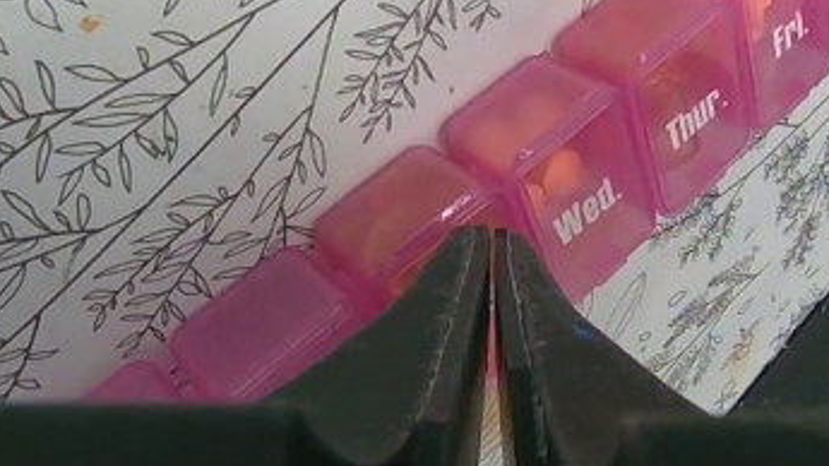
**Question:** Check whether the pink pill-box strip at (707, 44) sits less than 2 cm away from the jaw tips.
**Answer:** No

